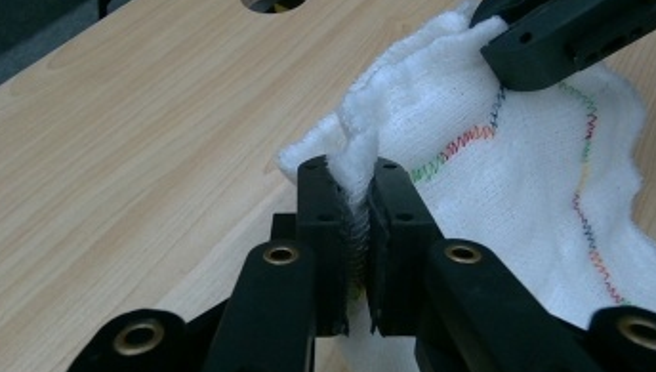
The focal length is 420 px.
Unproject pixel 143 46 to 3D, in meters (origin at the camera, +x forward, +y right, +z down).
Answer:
(0.272, -0.121, -0.091)

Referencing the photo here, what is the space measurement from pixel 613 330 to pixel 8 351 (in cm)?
20.8

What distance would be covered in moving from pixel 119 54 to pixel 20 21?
1.56m

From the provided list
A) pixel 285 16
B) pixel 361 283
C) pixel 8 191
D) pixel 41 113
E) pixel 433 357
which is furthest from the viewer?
pixel 285 16

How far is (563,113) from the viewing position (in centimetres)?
14.7

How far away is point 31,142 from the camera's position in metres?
0.23

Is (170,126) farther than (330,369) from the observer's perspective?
Yes

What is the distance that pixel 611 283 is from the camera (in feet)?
0.51

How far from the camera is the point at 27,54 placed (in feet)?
4.36

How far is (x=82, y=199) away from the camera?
205 millimetres

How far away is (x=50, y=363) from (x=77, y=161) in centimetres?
10.6

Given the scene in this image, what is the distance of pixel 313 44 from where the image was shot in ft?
0.87

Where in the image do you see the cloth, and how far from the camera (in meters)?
(525,182), 0.140 meters

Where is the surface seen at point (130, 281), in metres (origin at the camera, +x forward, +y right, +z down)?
(0.180, -0.088, 0.042)

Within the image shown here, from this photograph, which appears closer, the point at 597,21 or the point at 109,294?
the point at 597,21

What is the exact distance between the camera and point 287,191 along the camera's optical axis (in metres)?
0.20

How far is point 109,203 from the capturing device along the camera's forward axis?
20.3 cm

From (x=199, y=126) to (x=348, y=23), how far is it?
0.396ft
